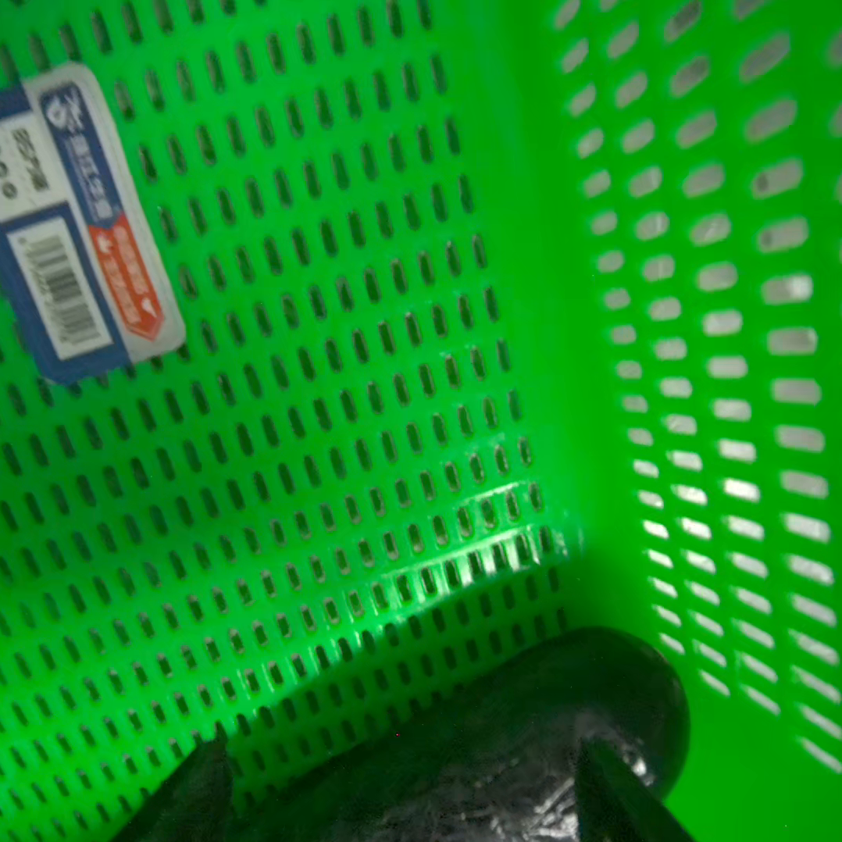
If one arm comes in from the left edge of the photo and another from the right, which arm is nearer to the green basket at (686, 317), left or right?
right

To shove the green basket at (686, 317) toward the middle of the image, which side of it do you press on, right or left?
right

